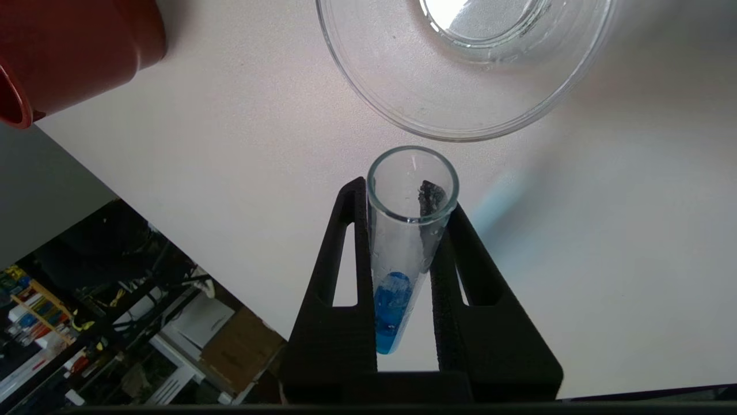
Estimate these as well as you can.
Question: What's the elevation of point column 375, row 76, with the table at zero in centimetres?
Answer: 3.3 centimeters

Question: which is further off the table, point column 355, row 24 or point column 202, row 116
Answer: Point column 355, row 24

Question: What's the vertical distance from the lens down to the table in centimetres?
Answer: 15.7 centimeters

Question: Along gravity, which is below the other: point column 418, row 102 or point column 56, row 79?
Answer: Point column 418, row 102

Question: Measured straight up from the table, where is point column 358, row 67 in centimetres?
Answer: 3.8 centimeters

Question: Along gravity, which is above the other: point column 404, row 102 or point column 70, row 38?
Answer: Point column 70, row 38

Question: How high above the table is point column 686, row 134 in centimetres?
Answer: 0.0 centimeters

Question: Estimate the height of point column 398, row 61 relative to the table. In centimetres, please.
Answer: 1.8 centimeters

